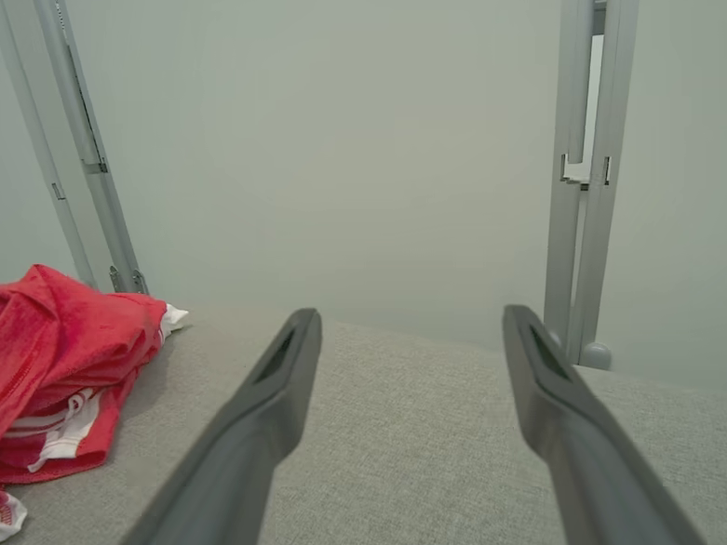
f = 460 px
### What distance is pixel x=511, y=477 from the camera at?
262 mm

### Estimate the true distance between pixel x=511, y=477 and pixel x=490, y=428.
46 mm

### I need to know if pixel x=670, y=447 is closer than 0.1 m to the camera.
no

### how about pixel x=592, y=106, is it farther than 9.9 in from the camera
yes

